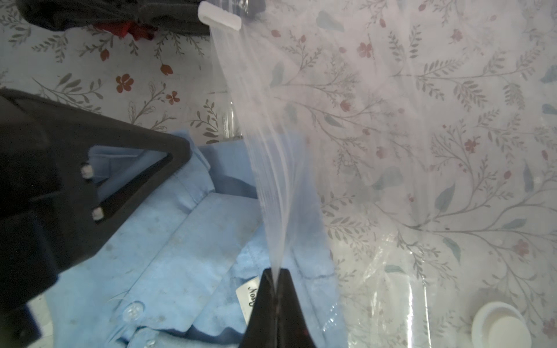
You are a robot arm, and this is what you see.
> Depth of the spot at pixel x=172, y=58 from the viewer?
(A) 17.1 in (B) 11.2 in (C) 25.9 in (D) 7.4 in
(D) 7.4 in
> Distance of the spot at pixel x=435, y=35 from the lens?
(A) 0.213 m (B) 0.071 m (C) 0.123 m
(A) 0.213 m
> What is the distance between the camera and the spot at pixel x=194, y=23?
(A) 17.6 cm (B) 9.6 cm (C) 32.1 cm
(A) 17.6 cm
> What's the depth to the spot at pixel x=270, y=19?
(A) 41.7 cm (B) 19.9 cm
(B) 19.9 cm
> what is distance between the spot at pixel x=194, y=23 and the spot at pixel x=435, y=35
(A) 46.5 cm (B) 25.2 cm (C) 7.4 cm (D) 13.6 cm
(B) 25.2 cm
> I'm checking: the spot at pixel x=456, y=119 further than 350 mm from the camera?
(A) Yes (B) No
(B) No
